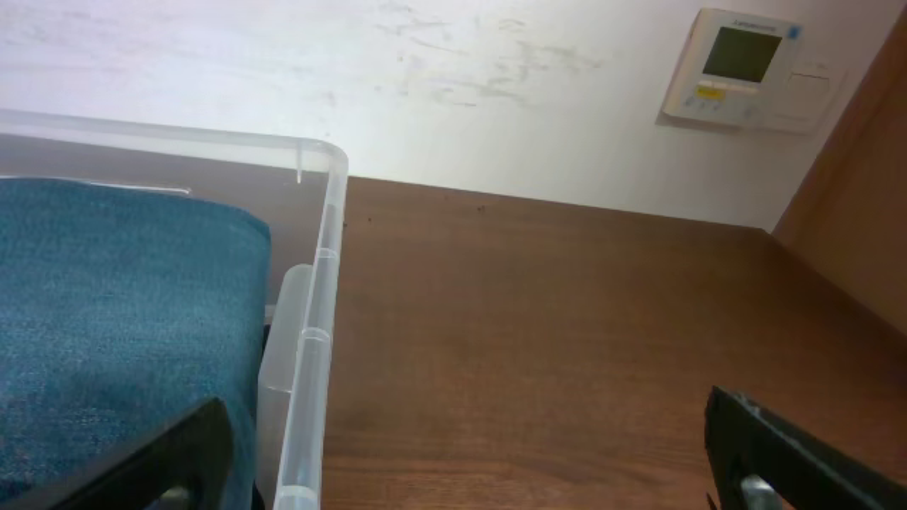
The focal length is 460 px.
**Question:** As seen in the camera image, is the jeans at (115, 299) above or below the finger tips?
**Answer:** In the camera image, the jeans at (115, 299) is above the finger tips.

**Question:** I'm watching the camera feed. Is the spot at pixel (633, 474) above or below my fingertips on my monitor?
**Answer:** In the camera image, the spot at pixel (633, 474) is below the fingertips.

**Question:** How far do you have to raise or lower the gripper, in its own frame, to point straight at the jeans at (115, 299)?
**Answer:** Go 1.2 inches down.

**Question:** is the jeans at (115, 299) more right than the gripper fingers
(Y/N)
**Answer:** N

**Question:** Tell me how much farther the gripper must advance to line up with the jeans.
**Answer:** It's 3.9 inches.

